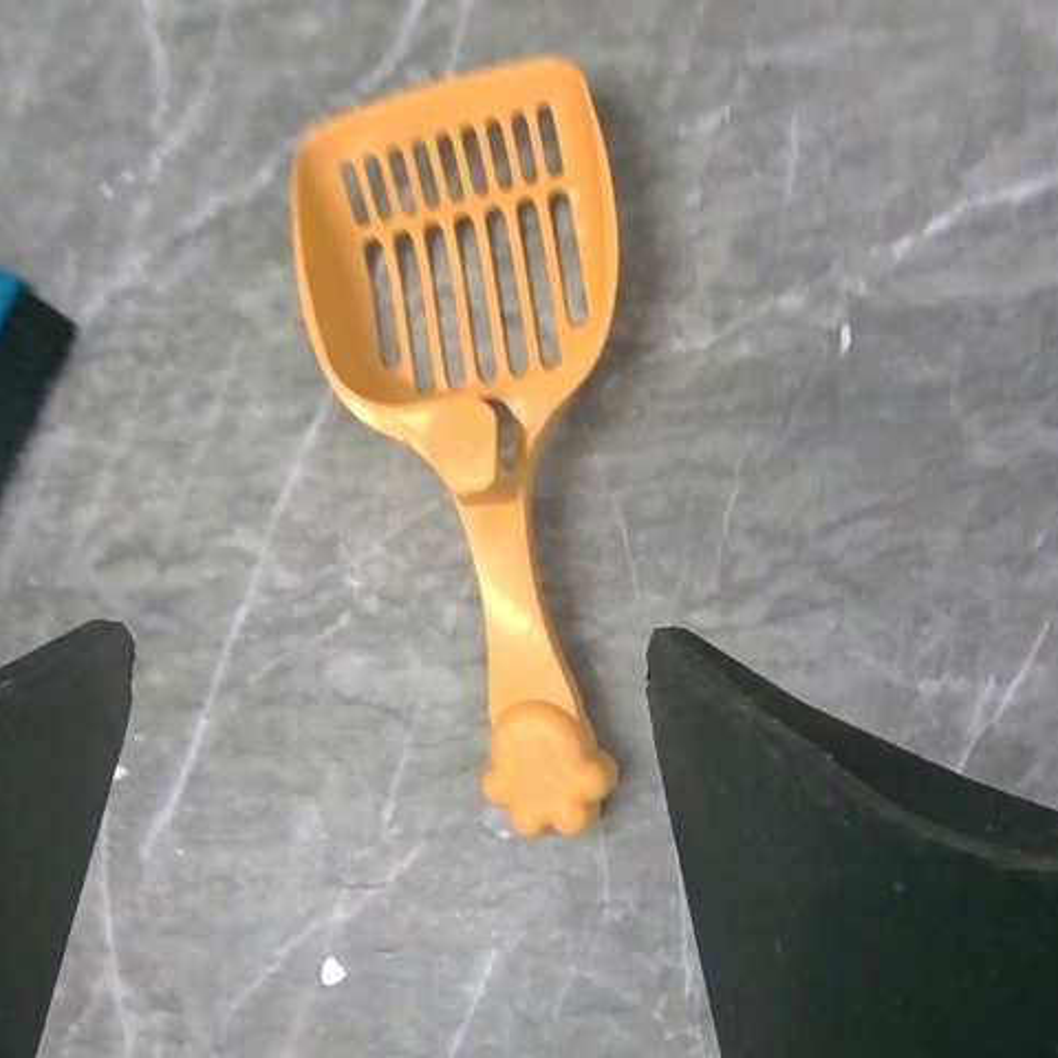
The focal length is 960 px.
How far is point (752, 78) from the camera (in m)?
0.308
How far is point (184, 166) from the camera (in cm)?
37.1
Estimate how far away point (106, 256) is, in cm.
37.8
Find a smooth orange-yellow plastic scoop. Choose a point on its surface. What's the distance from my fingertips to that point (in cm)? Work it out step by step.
Where the fingertips would meet: at (383, 645), depth ≈ 14.9 cm
Smooth orange-yellow plastic scoop: at (452, 181), depth ≈ 32.6 cm
Ahead = object depth - fingertip depth = 32.6 - 14.9 = 17.7 cm
Right of the fingertips ≈ 1.7 cm
Down from the fingertips ≈ -13.6 cm
Distance = sqrt(ahead^2 + right^2 + down^2) = sqrt(17.7^2 + 1.7^2 + (-13.6)^2) = 22.4 cm
